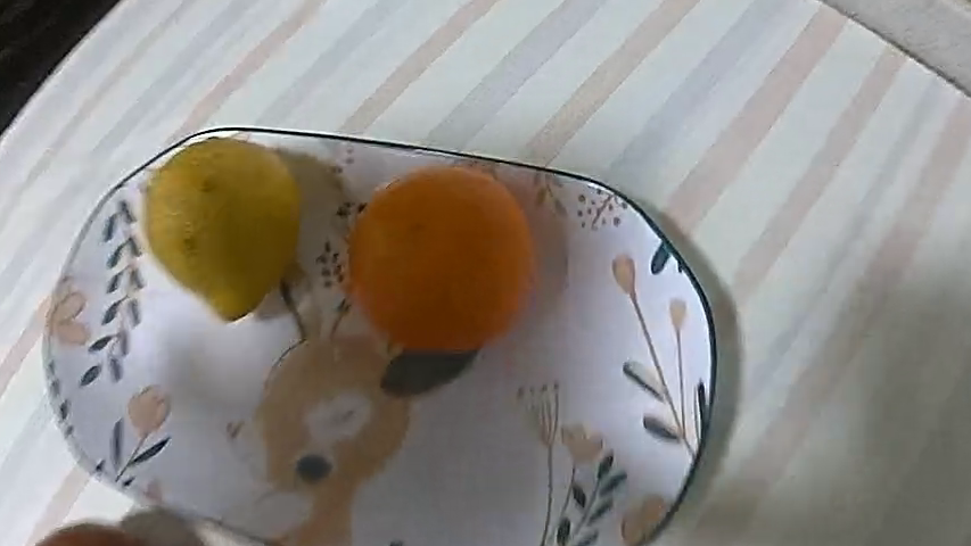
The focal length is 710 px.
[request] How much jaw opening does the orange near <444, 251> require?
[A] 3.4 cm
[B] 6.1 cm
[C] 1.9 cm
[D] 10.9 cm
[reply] B
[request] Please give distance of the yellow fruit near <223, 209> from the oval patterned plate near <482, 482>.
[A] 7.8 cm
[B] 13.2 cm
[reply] B
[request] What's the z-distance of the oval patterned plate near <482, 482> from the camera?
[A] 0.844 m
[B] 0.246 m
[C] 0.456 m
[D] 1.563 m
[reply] B
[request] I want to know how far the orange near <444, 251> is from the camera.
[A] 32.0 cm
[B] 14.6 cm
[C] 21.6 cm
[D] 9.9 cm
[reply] C
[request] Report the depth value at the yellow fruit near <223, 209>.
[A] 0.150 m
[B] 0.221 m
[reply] B
